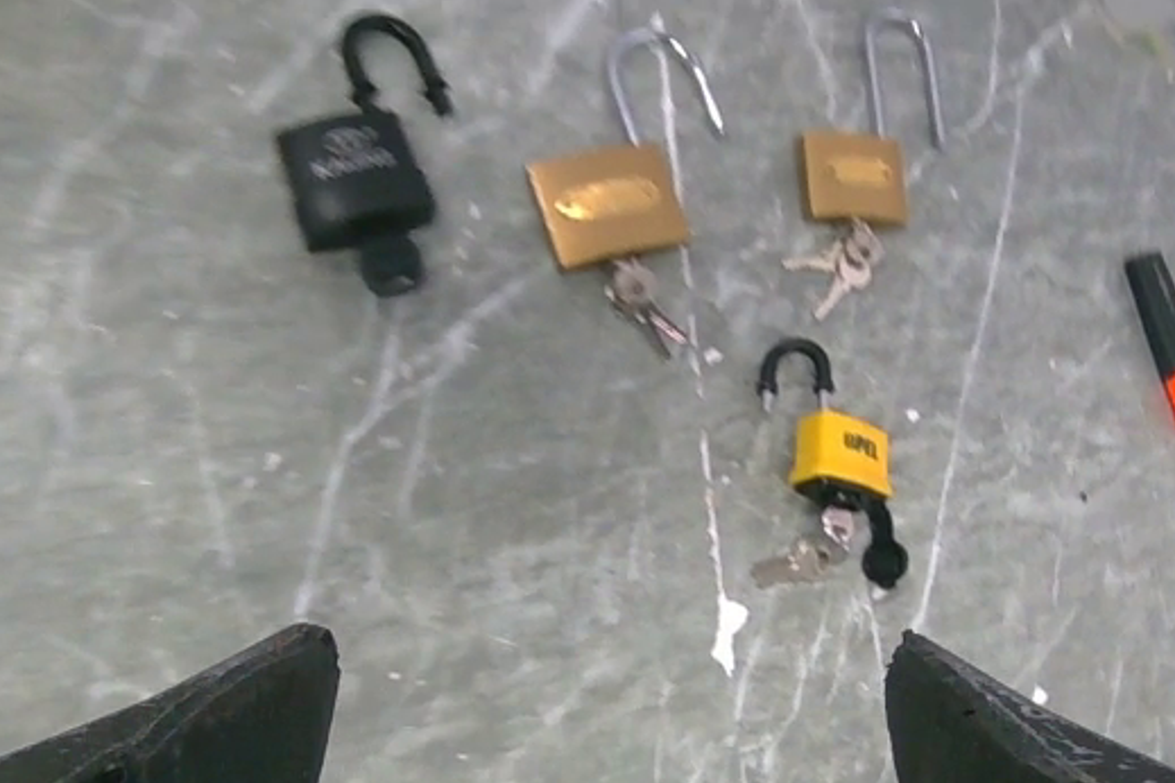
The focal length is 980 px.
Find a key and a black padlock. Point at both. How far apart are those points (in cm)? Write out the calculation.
Key: pixel (635, 286), depth ≈ 45.6 cm
Black padlock: pixel (361, 191), depth ≈ 39.9 cm
Difference across the image ≈ 11.4 cm
Depth difference = 45.6 - 39.9 = 5.7 cm
Total distance = sqrt(difference across the image^2 + depth difference^2) = sqrt(11.4^2 + 5.7^2) = 12.7 cm
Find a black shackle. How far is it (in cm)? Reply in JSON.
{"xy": [374, 26], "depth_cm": 43.4}
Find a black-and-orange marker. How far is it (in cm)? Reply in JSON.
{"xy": [1155, 293], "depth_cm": 55.1}
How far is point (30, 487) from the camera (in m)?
0.37
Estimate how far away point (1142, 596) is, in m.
0.53
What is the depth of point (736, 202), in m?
0.49
